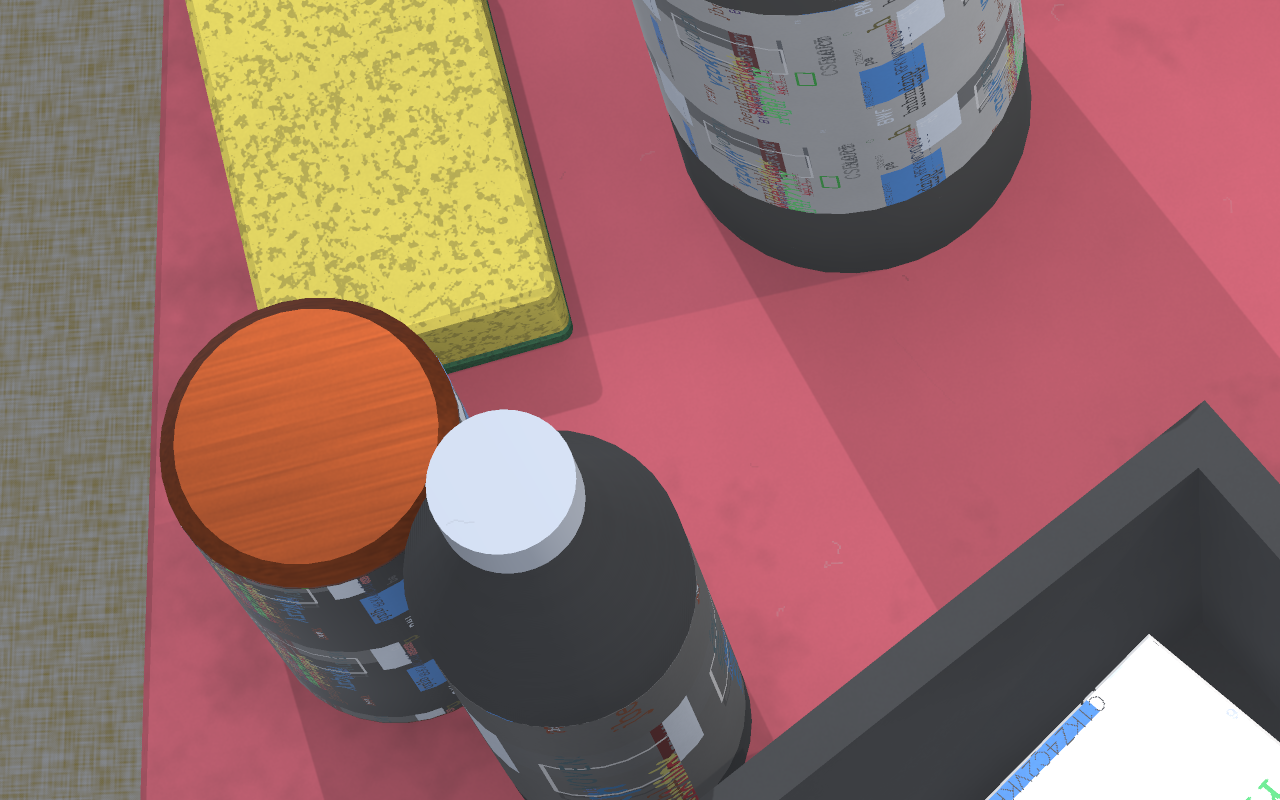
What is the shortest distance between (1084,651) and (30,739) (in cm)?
102.6

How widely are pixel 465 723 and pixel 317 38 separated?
17.1 cm

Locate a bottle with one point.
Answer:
(573,616)

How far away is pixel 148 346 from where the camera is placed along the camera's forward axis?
1985 mm

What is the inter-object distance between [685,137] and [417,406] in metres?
0.13

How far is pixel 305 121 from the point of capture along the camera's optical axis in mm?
1066

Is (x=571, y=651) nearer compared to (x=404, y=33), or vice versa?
(x=571, y=651)

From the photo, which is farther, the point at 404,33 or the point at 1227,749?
the point at 404,33

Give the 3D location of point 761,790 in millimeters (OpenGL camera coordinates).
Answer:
(25, -81, -909)

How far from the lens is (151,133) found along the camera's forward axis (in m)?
2.02

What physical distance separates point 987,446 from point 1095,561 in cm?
13.1

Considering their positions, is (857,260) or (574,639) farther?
(857,260)

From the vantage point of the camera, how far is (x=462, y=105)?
41.82 inches

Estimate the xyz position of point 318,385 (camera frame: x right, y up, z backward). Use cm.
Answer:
(-6.9, 0.3, -94.8)

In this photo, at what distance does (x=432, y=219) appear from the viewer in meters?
1.05

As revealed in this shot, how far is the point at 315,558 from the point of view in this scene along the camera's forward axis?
935 millimetres

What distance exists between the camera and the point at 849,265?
3.499ft

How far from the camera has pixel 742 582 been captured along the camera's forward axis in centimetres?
105.0
